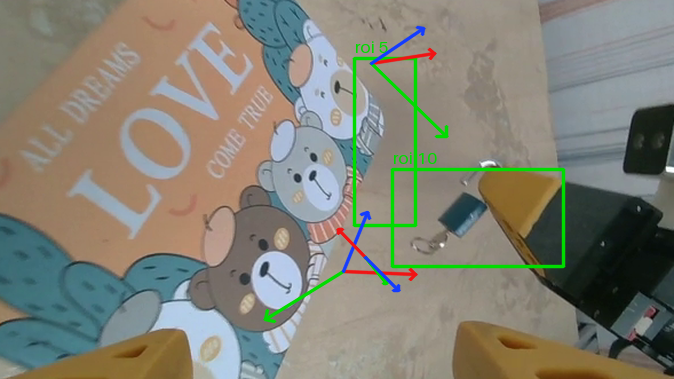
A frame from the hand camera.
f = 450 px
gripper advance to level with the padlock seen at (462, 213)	165 mm
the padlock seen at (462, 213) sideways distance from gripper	83 mm right
